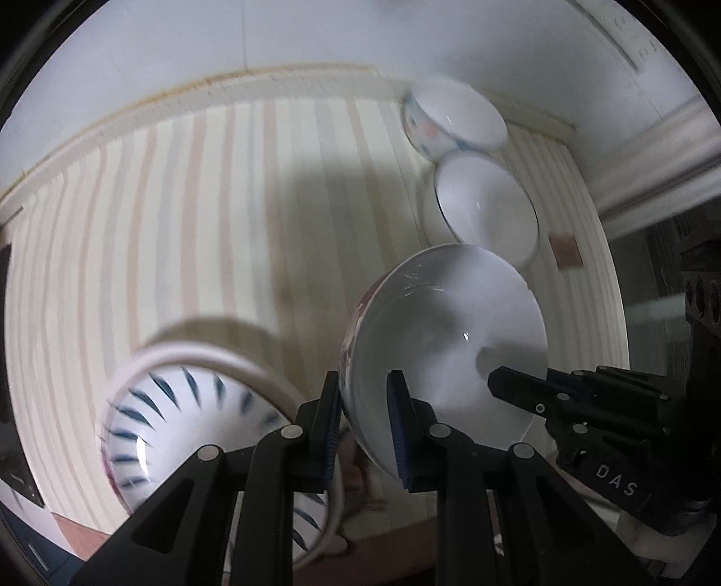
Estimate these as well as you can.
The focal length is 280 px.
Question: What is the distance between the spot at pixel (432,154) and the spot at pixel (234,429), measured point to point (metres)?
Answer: 0.313

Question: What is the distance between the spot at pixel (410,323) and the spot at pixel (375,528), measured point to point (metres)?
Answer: 0.210

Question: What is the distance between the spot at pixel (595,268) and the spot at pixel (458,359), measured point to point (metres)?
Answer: 0.376

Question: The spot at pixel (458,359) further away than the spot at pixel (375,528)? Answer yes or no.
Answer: No.

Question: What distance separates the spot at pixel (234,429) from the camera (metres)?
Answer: 0.175

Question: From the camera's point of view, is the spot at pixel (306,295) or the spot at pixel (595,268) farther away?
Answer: spot at pixel (595,268)

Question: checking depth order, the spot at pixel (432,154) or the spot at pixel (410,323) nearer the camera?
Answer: spot at pixel (410,323)

